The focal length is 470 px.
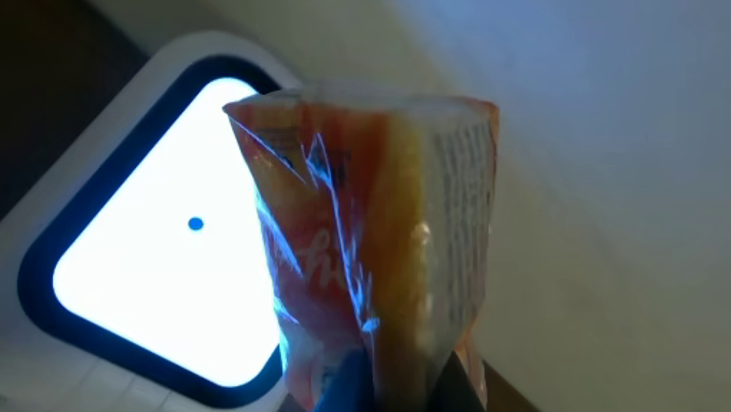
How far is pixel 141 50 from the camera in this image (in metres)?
0.218

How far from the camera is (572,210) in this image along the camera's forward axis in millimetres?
201

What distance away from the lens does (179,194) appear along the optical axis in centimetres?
13.1

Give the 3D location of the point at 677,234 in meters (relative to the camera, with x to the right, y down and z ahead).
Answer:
(0.133, 0.012, 0.190)

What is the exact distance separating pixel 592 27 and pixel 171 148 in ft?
0.430

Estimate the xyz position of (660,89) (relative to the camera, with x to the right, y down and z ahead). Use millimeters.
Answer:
(98, -39, 148)

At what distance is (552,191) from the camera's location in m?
0.198

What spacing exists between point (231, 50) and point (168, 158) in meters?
0.038

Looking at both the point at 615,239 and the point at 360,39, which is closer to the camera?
the point at 360,39

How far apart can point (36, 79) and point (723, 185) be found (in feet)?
0.866

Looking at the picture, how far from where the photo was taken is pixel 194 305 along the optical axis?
13.2 centimetres

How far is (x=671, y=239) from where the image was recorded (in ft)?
0.630

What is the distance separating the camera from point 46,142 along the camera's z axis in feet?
0.598

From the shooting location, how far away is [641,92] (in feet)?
0.495

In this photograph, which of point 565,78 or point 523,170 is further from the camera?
point 523,170

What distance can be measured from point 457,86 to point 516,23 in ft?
0.110

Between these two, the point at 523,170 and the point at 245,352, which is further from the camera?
the point at 523,170

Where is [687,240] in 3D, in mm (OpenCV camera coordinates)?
(138, 15, 189)

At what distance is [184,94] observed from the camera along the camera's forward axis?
13.3 centimetres

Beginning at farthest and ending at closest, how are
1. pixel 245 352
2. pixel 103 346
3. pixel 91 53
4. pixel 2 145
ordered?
1. pixel 91 53
2. pixel 2 145
3. pixel 245 352
4. pixel 103 346

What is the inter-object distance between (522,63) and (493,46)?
12mm

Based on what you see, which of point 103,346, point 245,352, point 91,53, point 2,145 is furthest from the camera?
point 91,53

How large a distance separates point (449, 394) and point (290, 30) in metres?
0.157
